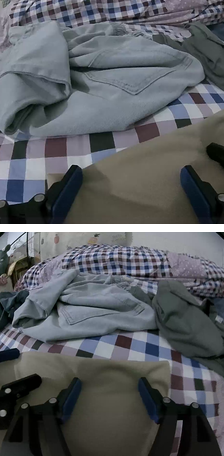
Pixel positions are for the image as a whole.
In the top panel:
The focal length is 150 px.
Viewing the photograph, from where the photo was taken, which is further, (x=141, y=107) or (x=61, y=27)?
(x=61, y=27)

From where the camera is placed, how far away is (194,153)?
0.398 ft

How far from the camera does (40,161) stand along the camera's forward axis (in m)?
0.135

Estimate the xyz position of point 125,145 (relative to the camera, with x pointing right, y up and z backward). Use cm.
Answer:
(1.3, -3.3, -14.3)

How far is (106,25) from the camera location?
1.122 ft

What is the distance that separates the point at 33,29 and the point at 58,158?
33.1 cm

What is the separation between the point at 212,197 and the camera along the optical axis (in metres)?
0.060

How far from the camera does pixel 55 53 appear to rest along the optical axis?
0.683 feet

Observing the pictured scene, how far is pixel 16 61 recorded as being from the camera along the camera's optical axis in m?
0.180

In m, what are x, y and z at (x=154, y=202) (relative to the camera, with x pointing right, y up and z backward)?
(0.031, -0.068, -0.094)

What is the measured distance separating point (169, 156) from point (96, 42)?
0.236 m

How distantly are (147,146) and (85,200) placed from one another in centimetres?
7.1

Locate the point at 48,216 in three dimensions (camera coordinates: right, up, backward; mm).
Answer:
(-36, -54, -60)

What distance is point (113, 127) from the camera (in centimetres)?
15.2

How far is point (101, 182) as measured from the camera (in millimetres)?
111

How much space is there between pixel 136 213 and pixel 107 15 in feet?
2.074

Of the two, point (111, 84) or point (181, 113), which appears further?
point (111, 84)

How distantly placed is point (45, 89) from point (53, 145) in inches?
2.89

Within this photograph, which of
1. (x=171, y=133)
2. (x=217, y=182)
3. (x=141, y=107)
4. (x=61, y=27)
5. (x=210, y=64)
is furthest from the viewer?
(x=61, y=27)

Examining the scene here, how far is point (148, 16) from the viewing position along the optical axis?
53.3 centimetres

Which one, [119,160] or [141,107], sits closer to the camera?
[119,160]

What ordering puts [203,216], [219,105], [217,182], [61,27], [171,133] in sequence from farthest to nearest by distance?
1. [61,27]
2. [219,105]
3. [171,133]
4. [217,182]
5. [203,216]

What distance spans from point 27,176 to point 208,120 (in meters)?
0.210
